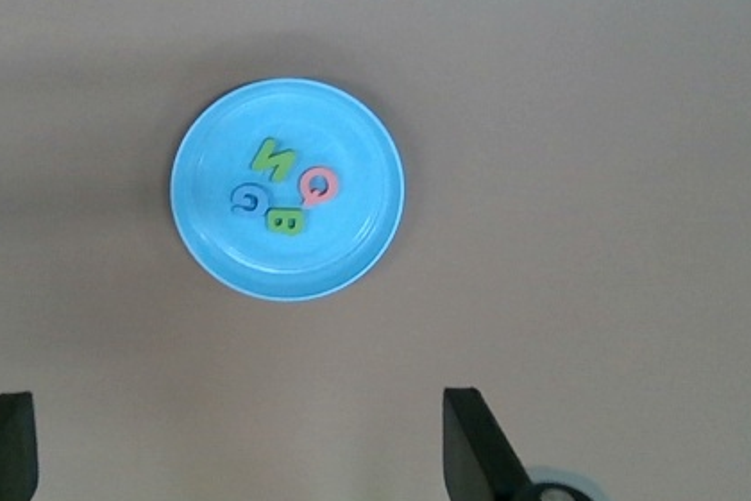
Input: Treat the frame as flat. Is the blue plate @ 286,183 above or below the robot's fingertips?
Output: The blue plate @ 286,183 appears above the robot's fingertips in the frame.
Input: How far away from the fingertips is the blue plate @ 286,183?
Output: 0.444 m from the fingertips.
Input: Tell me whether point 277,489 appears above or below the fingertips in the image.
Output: In the image, point 277,489 is below the fingertips.
